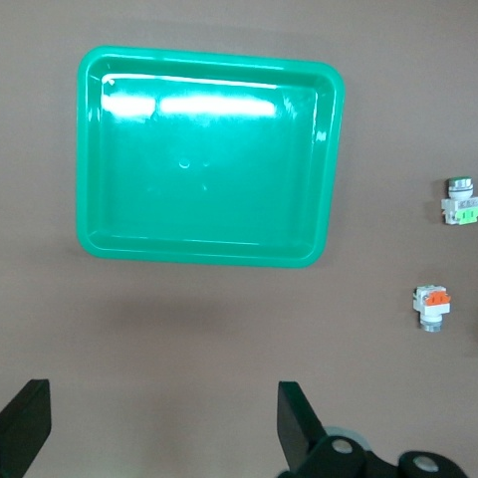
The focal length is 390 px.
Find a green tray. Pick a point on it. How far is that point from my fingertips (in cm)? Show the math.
Where the fingertips would meet: pixel (165, 389), depth ≈ 16.4 cm
Green tray: pixel (207, 149), depth ≈ 51.3 cm
Forward = object depth - fingertip depth = 51.3 - 16.4 = 34.9 cm
Right of the fingertips ≈ 3.5 cm
Down from the fingertips ≈ -18.7 cm
Straight-line distance = √(forward² + right² + down²) = √(34.9² + 3.5² + (-18.7)²) = 39.7 cm
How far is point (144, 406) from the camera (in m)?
0.59
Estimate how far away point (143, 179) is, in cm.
51.8
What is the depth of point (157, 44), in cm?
48.5
